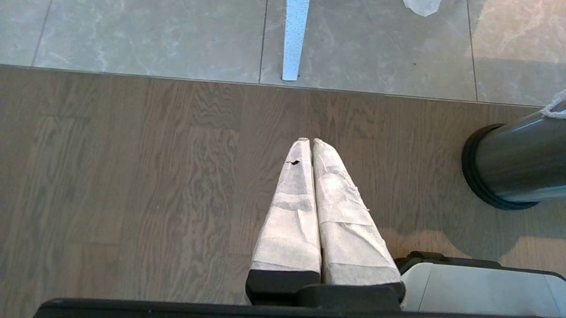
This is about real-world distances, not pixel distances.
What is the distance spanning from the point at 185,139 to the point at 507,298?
0.73 m

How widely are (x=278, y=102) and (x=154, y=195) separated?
1.305 ft

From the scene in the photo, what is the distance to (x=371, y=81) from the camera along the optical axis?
0.80 meters

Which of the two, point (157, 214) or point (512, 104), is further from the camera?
point (512, 104)

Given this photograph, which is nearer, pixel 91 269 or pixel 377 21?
pixel 91 269

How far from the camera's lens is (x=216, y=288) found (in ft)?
2.20

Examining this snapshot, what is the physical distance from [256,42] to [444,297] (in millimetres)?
749

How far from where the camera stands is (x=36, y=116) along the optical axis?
0.74 meters

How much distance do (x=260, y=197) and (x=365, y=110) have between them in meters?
0.37

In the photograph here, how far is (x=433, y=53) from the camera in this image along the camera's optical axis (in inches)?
32.54

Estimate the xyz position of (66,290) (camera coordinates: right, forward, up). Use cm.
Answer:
(-50.2, 65.9, -29.3)

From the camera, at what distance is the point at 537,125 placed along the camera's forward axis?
569 millimetres

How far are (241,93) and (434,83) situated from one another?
1.776ft

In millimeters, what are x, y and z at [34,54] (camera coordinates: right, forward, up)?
(-681, 780, 300)

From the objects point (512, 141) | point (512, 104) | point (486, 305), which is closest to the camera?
point (486, 305)

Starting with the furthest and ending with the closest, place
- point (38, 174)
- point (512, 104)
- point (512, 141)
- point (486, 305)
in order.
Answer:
point (512, 104) > point (38, 174) > point (512, 141) > point (486, 305)

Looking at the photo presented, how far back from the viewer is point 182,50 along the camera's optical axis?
2.632 feet

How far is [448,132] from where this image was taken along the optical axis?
776 millimetres

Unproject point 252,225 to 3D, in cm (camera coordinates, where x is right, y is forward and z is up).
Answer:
(-7.5, 70.3, -15.0)

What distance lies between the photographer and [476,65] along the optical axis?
32.35 inches

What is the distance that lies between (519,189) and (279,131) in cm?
57.0

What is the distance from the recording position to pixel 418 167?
0.75 meters

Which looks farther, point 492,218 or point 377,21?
point 377,21
